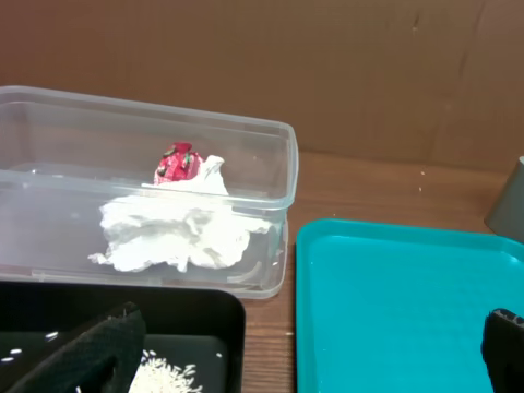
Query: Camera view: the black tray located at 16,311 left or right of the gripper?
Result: left
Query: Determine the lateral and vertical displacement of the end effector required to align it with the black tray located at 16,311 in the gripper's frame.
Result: 0.206 m left and 0.106 m down
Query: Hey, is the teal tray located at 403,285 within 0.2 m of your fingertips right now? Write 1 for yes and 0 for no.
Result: 0
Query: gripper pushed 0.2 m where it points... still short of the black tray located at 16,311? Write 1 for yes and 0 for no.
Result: 0
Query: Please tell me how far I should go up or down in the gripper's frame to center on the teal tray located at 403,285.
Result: 0.169 m down
